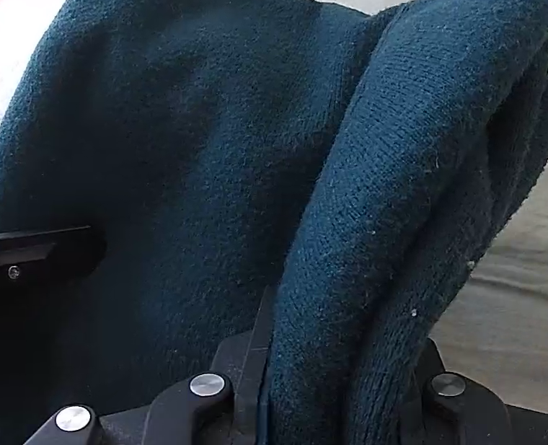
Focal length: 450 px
<question>Give the depth of the point at (381, 441) relative to the camera. (in centimeters)</question>
<answer>About 7.0 cm.</answer>
<question>I want to know how far the point at (504, 342) is from the camera. (in centimeters)</question>
<answer>The camera is 24.4 cm from the point at (504, 342).</answer>
<question>Farther one, the point at (546, 340) or the point at (306, 439)?</question>
<answer>That would be the point at (546, 340).</answer>
<question>What depth would a depth sensor at the camera report for the point at (525, 437) (centimeters)?</question>
<answer>6.2 cm.</answer>
<question>Looking at this photo, what's the depth of the point at (85, 421) (centimeters)?</question>
<answer>I'd estimate 6.8 cm.</answer>
<question>What's the camera's distance to the point at (401, 247) (centimeters)?</question>
<answer>7.6 cm from the camera.</answer>
<question>Please estimate how far the point at (504, 342) lies from the point at (85, 421). (in centimeters)</question>
<answer>Around 25.0 cm.</answer>
<question>How long would a straight line from the point at (401, 247) to the point at (381, 441) be (centimeters)?</question>
<answer>Close to 3.5 cm.</answer>
